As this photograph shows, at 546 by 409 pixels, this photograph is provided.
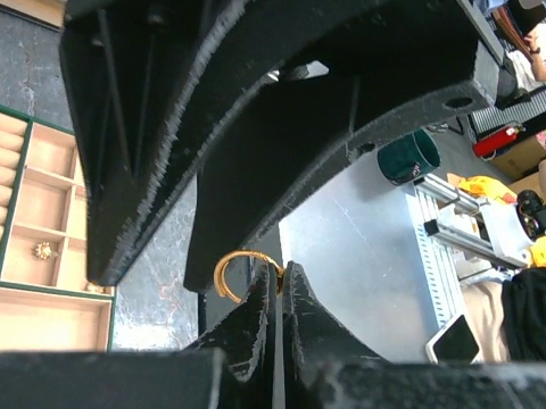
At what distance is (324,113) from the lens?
0.138 metres

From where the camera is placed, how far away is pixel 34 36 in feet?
1.464

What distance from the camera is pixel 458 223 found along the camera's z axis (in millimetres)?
962

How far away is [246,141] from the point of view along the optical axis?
158 millimetres

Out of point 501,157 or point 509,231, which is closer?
point 509,231

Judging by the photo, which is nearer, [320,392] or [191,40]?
[320,392]

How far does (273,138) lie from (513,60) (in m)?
3.753

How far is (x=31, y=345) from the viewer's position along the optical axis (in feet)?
1.073

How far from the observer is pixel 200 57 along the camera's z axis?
0.309ft

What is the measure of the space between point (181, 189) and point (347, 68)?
62 millimetres

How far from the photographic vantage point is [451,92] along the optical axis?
11.8 cm

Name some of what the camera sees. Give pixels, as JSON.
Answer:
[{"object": "small gold-coloured hoop", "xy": [239, 272]}]

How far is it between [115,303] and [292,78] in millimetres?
295

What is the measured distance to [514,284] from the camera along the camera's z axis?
3.519ft

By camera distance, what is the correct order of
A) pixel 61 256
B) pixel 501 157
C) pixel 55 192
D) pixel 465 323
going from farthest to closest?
1. pixel 501 157
2. pixel 465 323
3. pixel 55 192
4. pixel 61 256

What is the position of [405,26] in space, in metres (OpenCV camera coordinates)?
(0.034, -0.045, 0.114)

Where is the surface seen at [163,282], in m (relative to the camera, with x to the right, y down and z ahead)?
(-0.105, 0.075, 0.429)

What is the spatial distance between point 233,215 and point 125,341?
27.4 cm
